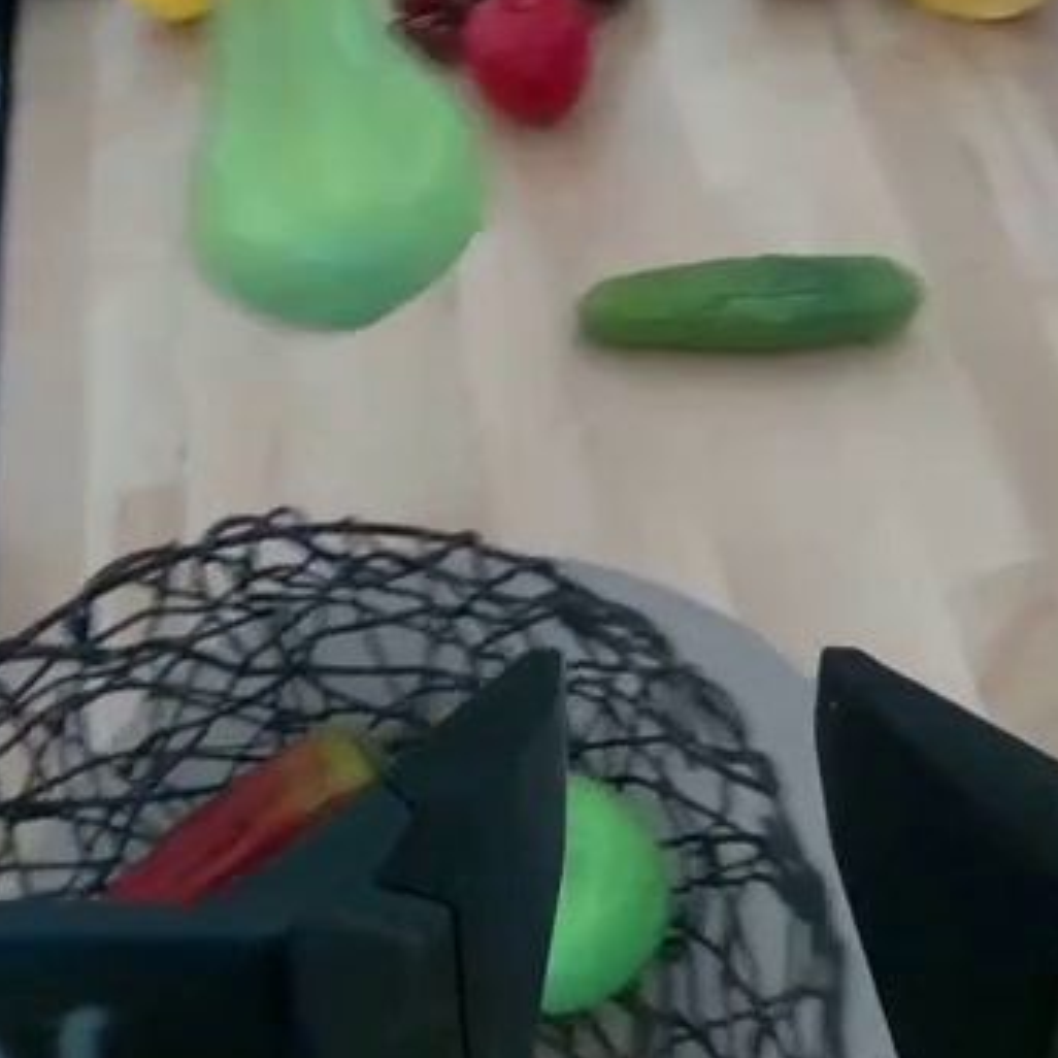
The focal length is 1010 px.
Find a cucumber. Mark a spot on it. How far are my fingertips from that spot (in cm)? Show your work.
Where the fingertips would meet: pixel (671, 704), depth ≈ 10.9 cm
Cucumber: pixel (768, 304), depth ≈ 46.7 cm
Forward = object depth − fingertip depth = 46.7 − 10.9 = 35.8 cm
Right of the fingertips ≈ 8.0 cm
Down from the fingertips ≈ -12.5 cm
Straight-line distance = √(forward² + right² + down²) = √(35.8² + 8.0² + (-12.5)²) = 38.8 cm
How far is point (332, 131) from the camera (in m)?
0.23
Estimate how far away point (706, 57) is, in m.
0.58
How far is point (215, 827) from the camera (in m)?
0.37
